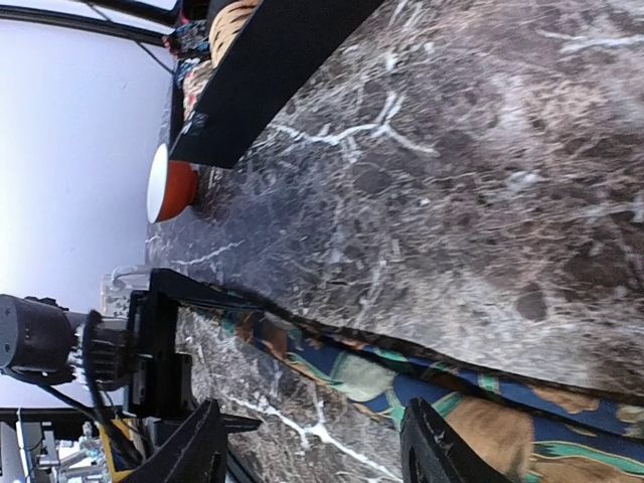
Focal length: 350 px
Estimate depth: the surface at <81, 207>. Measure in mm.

704

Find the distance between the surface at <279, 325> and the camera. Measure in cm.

26.9

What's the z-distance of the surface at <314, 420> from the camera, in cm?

23.8

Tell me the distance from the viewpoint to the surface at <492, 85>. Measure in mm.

147

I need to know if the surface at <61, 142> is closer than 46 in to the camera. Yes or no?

yes

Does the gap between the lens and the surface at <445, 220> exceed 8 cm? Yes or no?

yes

